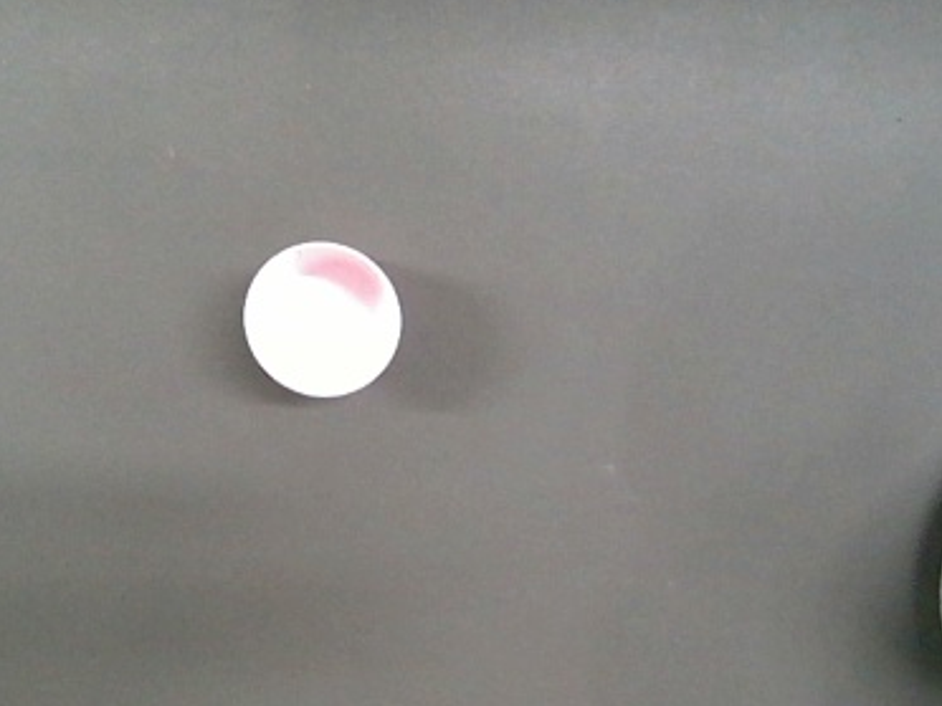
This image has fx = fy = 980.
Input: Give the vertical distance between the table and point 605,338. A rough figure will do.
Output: Around 0 centimetres.
